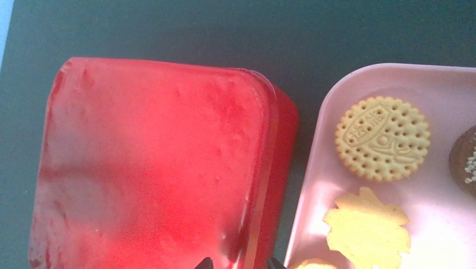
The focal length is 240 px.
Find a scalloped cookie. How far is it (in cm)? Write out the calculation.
Location: (382, 133)
Opposite edges: (382, 97), (382, 181)
Apparent span = 181 - 97 = 84 px
True span ≈ 4.7 cm
Distance from the camera = focal length * true span / apparent span = 240 * 4.7 / 84 = 13.4 cm
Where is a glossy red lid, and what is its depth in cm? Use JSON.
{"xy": [169, 135], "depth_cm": 12.8}
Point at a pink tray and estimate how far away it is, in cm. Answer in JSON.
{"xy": [436, 87], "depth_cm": 13.1}
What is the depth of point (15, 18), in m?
0.41
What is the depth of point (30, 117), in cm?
35.3
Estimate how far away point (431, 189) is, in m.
0.13
